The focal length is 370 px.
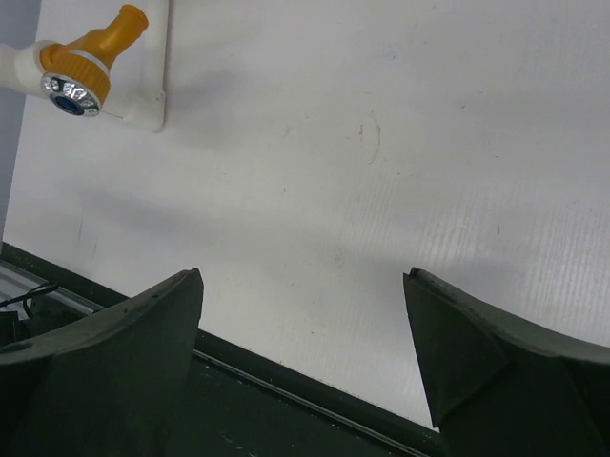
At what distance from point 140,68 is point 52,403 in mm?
510

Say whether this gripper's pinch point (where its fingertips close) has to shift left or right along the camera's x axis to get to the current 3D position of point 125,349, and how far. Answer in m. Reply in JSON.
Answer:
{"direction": "left", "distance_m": 0.041}

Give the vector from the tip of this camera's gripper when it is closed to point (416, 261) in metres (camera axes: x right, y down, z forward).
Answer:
(0.092, 0.005, 0.154)

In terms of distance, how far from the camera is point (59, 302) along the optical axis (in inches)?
20.68

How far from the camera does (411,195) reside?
308mm

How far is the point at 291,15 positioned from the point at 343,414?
386 millimetres

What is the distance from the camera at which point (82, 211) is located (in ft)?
1.71

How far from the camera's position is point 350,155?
1.100 feet

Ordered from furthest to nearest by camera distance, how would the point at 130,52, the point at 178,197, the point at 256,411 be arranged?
the point at 130,52
the point at 178,197
the point at 256,411

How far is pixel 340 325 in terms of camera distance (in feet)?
1.09

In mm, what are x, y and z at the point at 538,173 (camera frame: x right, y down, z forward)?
(168, -43, 266)

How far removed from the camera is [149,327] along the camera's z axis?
0.323 ft

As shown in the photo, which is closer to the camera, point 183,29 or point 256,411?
point 256,411

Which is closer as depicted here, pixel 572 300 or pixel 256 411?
pixel 572 300

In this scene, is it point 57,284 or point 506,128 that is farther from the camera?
point 57,284

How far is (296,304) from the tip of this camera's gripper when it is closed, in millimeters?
211

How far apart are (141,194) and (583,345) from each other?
1.552 feet

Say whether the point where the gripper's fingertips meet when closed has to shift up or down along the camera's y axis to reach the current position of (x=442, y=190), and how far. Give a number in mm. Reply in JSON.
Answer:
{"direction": "up", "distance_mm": 52}

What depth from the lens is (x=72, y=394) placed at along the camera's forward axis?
0.07 meters

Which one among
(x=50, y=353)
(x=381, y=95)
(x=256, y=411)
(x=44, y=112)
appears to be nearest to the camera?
(x=50, y=353)

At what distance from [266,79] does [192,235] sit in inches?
7.39

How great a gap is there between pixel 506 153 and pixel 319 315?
204 millimetres

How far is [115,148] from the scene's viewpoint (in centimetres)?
49.1

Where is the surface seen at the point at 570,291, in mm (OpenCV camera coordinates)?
(183, 40, 255)

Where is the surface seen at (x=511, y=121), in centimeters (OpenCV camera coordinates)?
(15.4, -8.4, 27.6)

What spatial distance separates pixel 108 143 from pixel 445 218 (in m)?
0.44

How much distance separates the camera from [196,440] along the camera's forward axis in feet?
1.31
